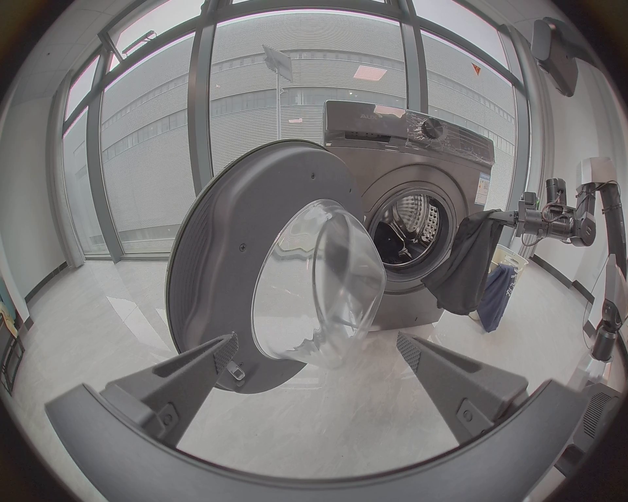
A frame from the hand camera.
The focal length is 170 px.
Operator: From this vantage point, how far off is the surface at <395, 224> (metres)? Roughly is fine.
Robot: 0.78 m.
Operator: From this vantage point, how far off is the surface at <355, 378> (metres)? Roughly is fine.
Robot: 0.52 m.
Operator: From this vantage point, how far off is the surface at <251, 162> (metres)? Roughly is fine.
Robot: 0.15 m.
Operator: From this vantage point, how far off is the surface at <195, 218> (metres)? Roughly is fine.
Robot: 0.13 m.
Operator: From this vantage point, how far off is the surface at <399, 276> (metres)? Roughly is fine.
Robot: 0.57 m.
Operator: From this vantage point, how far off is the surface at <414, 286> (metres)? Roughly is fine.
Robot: 0.59 m.
